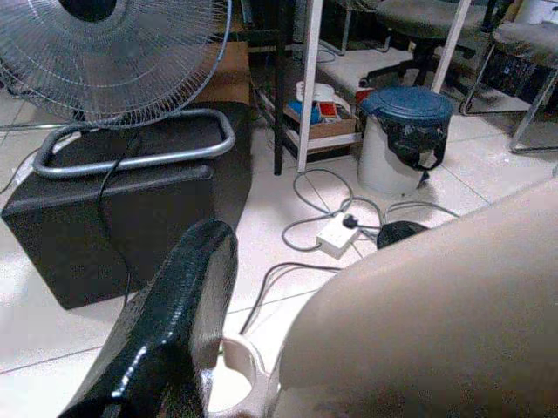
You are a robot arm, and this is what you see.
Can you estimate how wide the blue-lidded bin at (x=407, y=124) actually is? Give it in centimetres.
23.8
